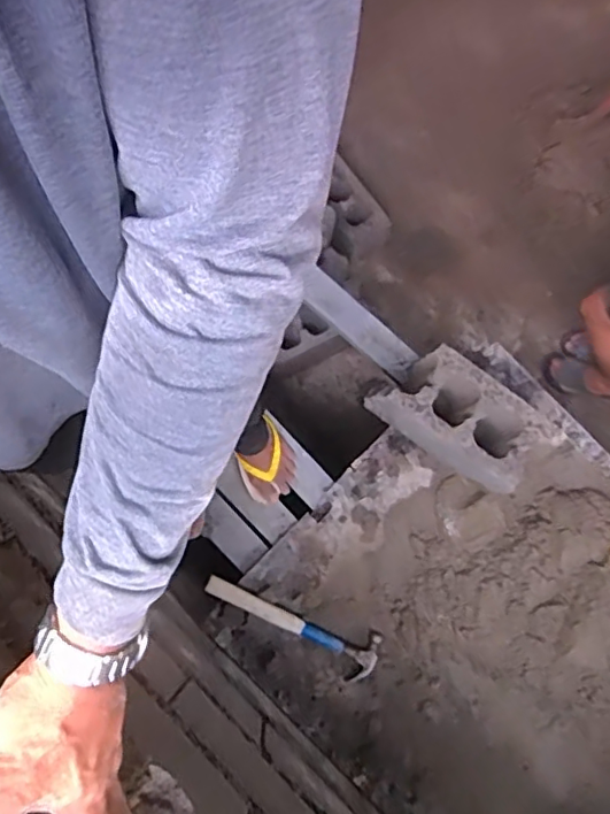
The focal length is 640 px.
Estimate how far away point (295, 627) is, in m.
1.326
